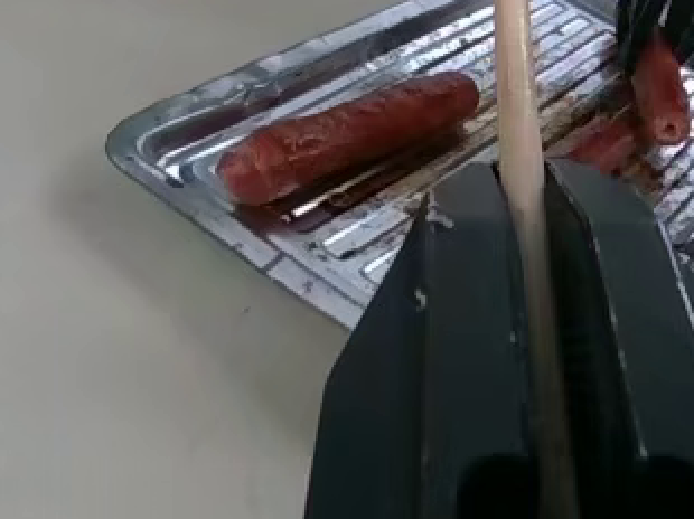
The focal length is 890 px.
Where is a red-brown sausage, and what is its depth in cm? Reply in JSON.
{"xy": [301, 151], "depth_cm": 22.1}
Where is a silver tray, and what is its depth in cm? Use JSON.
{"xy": [330, 240], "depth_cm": 21.3}
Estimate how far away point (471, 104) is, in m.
0.264
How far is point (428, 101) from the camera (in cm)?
25.3
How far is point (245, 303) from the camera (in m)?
0.197
